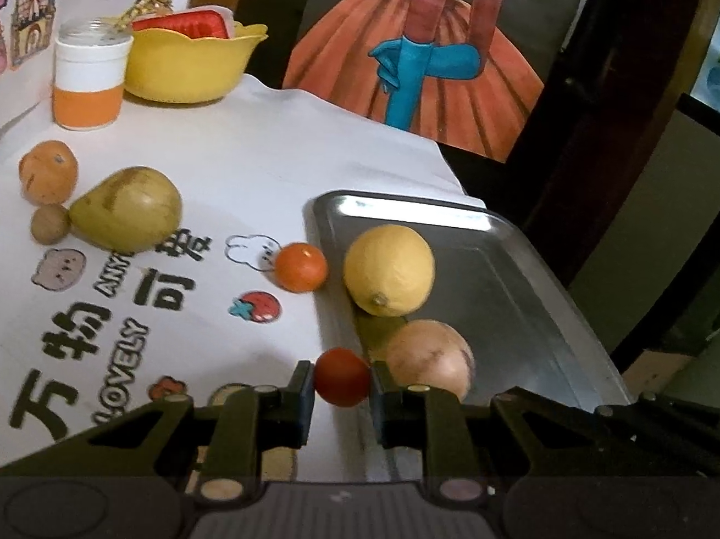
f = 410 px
in the image, relative to the lemon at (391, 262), is the pear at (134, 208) left or right?
Options: right | left
-> left
Which side is the metal tray at (528, 337) on compared to the pear in the image, right or left?
Options: left | right
-> right
the move from the red fruit at (342, 376) to the lemon at (391, 262) in camera left/right, up/down, forward/back?
Options: left 1.1 in, up 1.7 in, forward 3.3 in | right 1.1 in, down 1.7 in, forward 3.3 in | left 1.1 in, down 1.7 in, forward 3.3 in | right 1.1 in, up 1.7 in, forward 3.3 in
-> right 1.1 in, up 1.7 in, forward 3.3 in
to bring the metal tray at (528, 337) to the red fruit at (342, 376), closer to camera or farther from camera?
Options: farther | closer
-> closer
To get to the pear, what vertical direction in the photo does the metal tray at (528, 337) need to move in?
Options: up | down
-> up
Quick check: is the lemon more than 0.9 in wide?
Options: Yes | No
-> Yes
